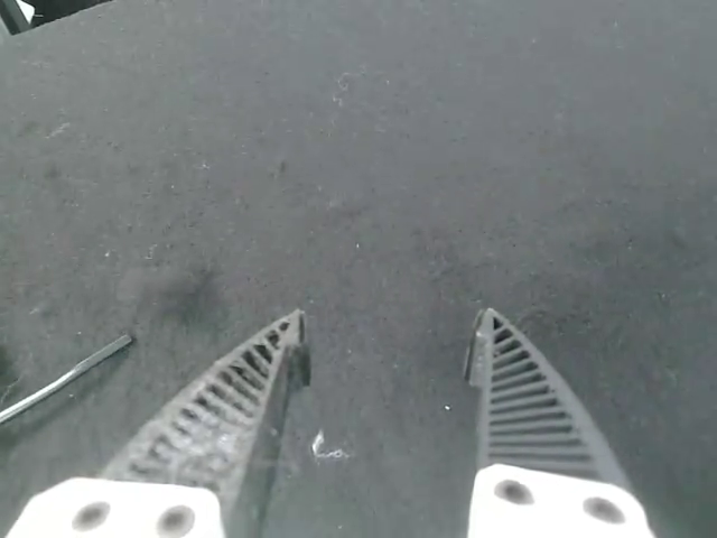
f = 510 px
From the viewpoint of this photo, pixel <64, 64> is 32.4 cm away.
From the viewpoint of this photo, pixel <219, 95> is 29.1 cm away.
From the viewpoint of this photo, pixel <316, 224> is 23.9 cm away.
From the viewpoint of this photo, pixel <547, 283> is 21.0 cm away.
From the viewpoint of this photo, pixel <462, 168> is 24.4 cm away.
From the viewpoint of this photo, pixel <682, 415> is 18.0 cm away.
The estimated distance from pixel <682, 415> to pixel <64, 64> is 37.8 cm.
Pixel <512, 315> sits 20.5 cm from the camera.
